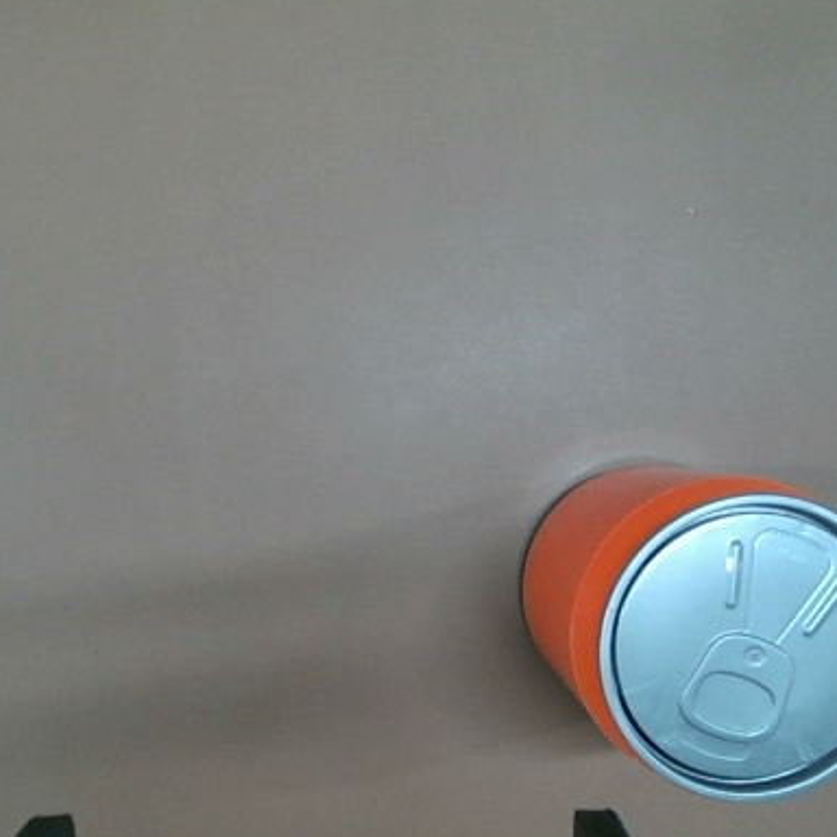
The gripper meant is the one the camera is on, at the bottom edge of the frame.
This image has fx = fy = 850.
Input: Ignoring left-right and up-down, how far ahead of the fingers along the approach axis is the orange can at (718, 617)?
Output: The remaining forward travel before the fingers are even with the orange can at (718, 617) is 27.7 cm.
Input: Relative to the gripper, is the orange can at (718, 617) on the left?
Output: no
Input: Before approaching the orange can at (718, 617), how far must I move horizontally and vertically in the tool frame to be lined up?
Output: The in-plane displacement from the gripper axis to the orange can at (718, 617) amounts to 19.0 cm to the right and 2.5 cm down.
